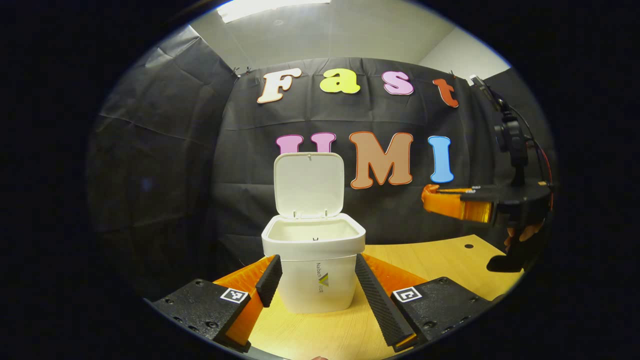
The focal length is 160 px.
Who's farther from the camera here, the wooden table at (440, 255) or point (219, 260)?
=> point (219, 260)
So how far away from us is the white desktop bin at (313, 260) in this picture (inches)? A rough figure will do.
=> 9 inches
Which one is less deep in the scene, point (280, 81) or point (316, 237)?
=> point (316, 237)
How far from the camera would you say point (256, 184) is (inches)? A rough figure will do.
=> 31 inches
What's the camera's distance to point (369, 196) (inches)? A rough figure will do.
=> 29 inches
